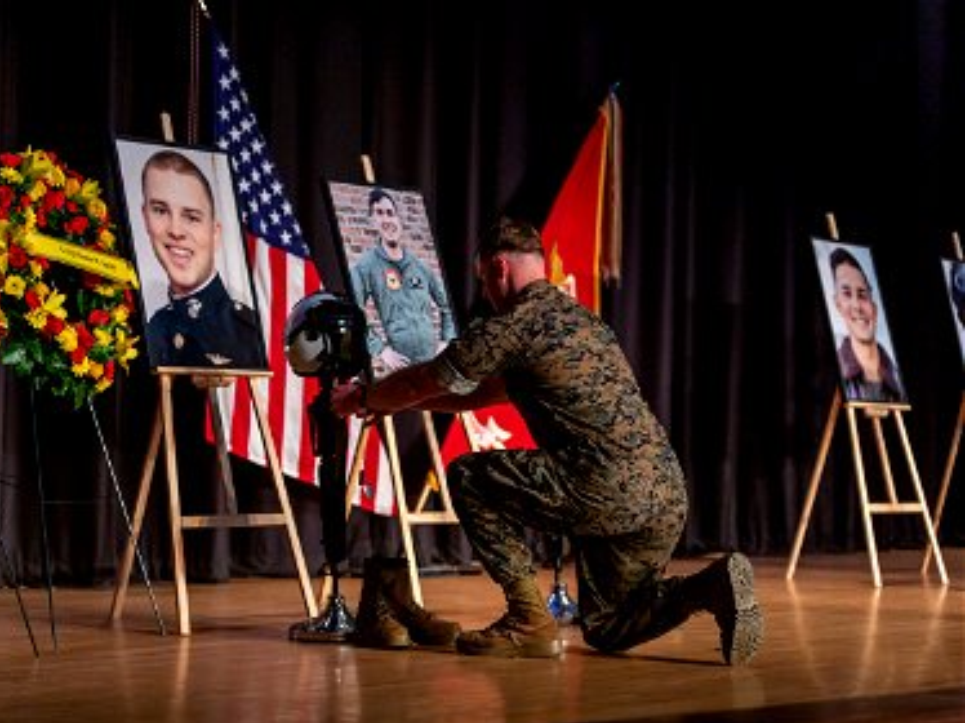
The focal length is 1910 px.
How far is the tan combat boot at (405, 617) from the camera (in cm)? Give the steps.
Edge pixels: (356, 627), (460, 627)
Real span: about 28.5 cm
Apparent span = 460 - 356 = 104 px
Depth = focal length * real span / apparent span = 1910 * 28.5 / 104 = 523.4 cm
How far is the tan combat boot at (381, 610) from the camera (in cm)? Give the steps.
Edge pixels: (379, 556), (379, 649)
Real span: about 25.3 cm
Apparent span = 649 - 556 = 93 px
Depth = focal length * real span / apparent span = 1910 * 25.3 / 93 = 519.6 cm
